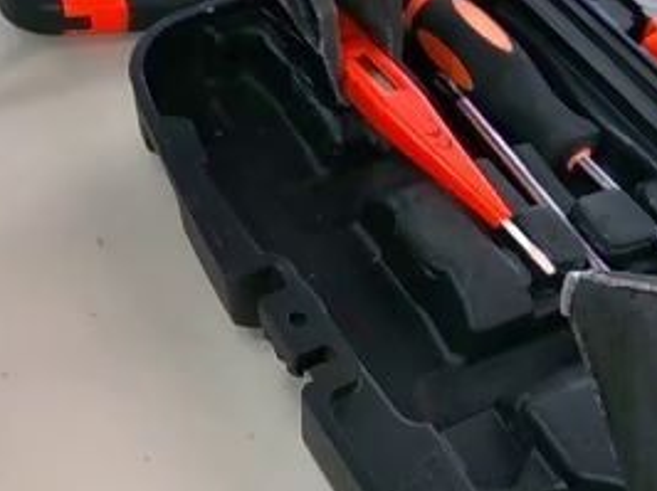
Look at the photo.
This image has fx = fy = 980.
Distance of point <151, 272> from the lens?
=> 10.2 in.
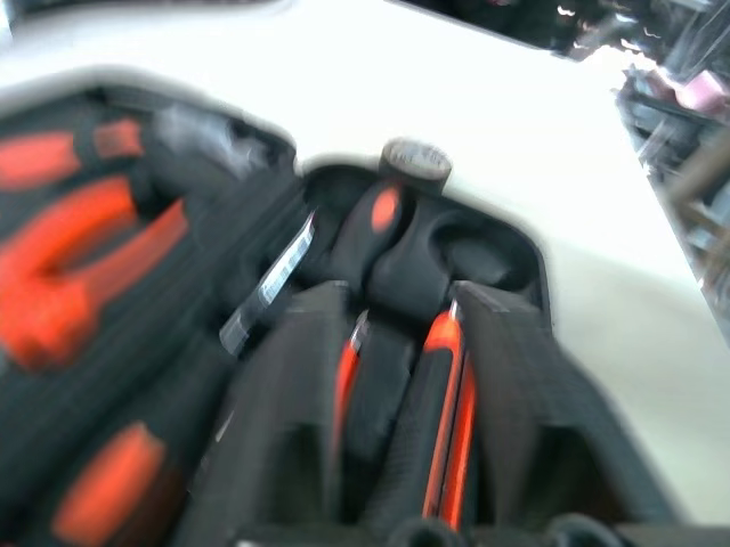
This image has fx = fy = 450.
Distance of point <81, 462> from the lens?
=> 4.3 in.
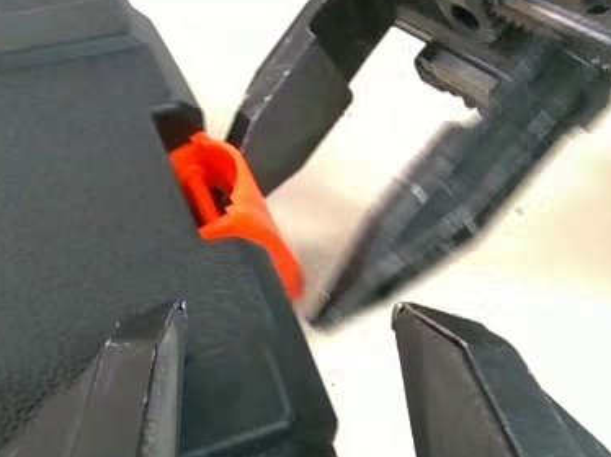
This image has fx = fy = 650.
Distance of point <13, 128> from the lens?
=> 4.7 in.
